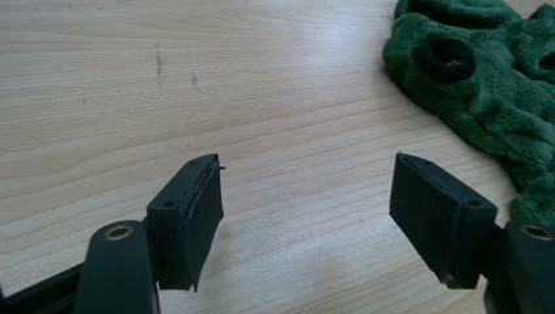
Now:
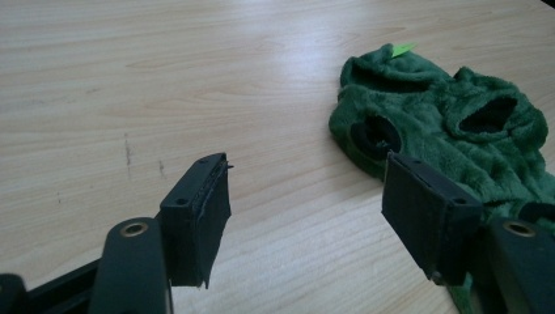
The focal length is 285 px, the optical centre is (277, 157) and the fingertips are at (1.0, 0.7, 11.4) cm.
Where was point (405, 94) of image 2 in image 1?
[471, 30]
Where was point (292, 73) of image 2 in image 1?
[339, 5]
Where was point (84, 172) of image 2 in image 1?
[111, 75]
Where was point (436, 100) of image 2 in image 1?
[508, 38]
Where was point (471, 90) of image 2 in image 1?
[554, 29]
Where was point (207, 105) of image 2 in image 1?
[246, 25]
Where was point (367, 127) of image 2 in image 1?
[432, 49]
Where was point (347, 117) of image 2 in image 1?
[405, 44]
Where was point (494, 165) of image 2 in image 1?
out of view
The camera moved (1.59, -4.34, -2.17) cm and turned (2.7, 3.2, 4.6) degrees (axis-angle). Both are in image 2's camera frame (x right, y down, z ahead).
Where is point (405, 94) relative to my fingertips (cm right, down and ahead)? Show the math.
Match in image 1: (471, 30)
Lens distortion: small
Without the rotation = (471, 30) rotated by (-2.7, -3.2, -4.6) degrees = (435, 36)
Shift in y = 36 − 94 = -58 px
Pixels from centre = 36 − 157 = -121 px
Depth = (focal length × move down − pixels from centre × move ahead) / shift = (285 × (-4.34) − (-121) × (-2.17)) / (-58) = (-1236.9 − 262.57) / (-58) = -1499.47 / (-58) = 25.9 cm
Right of the camera = (x − centre x) × depth / focal length = (405 − 277) × 25.9 / 285 = 11.6 cm
Down from the camera = (y − centre y) × depth / focal length = (94 − 157) × 25.9 / 285 = -5.7 cm
From the fingertips = (right, down, depth) − fingertips = (11.6, -5.7, 25.9) − (1.0, 0.7, 11.4) = (10.6, -6.4, 14.5) cm
Would the fingertips close on that exact spot? no
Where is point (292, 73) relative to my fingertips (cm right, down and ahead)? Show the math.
Match in image 1: (339, 5)
Lens distortion: small
Without the rotation = (339, 5) rotated by (-2.7, -3.2, -4.6) degrees = (310, 19)
Shift in y = 19 − 73 = -54 px
Pixels from centre = 19 − 157 = -138 px
Depth = (focal length × move down − pixels from centre × move ahead) / shift = (285 × (-4.34) − (-138) × (-2.17)) / (-54) = (-1236.9 − 299.46) / (-54) = -1536.36 / (-54) = 28.5 cm
Right of the camera = (x − centre x) × depth / focal length = (292 − 277) × 28.5 / 285 = 1.5 cm
Down from the camera = (y − centre y) × depth / focal length = (73 − 157) × 28.5 / 285 = -8.4 cm
From the fingertips = (right, down, depth) − fingertips = (1.5, -8.4, 28.5) − (1.0, 0.7, 11.4) = (0.5, -9.1, 17.1) cm
Would the fingertips close on that exact spot? no
